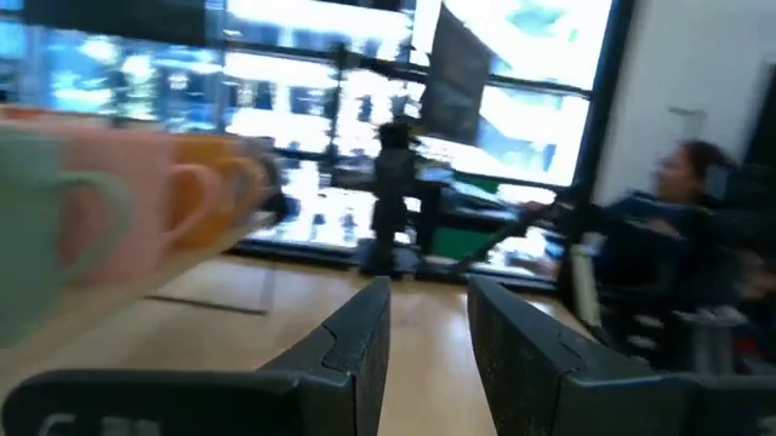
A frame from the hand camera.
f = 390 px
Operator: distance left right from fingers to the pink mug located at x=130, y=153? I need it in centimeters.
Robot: About 17.6 cm to the left.
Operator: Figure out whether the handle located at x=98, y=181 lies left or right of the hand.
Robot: Left, judging by the image.
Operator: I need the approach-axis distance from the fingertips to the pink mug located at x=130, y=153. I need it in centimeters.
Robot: Roughly 14.8 cm ahead of the tips.
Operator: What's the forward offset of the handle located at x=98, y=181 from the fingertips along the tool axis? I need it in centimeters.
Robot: 13.0 cm more.
